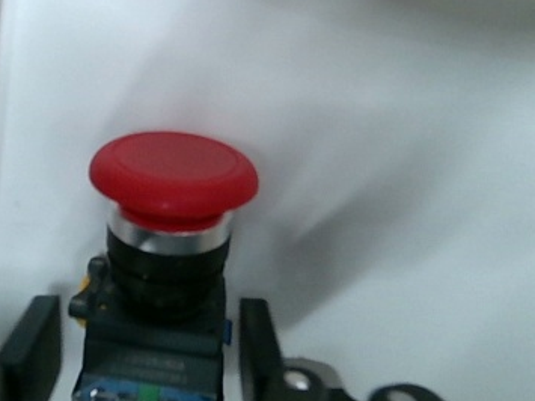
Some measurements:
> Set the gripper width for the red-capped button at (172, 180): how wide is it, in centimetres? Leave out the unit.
3.8
